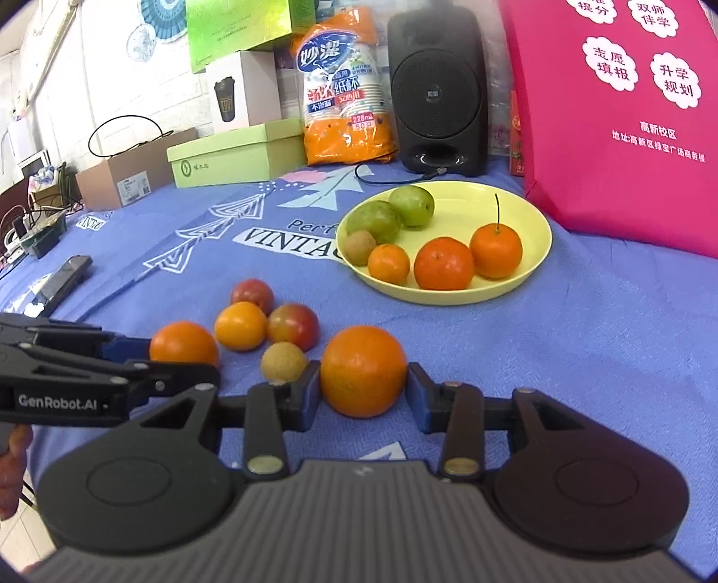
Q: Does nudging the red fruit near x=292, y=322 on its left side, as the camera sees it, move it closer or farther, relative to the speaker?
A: closer
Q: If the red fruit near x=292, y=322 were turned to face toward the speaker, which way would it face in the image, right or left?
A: right
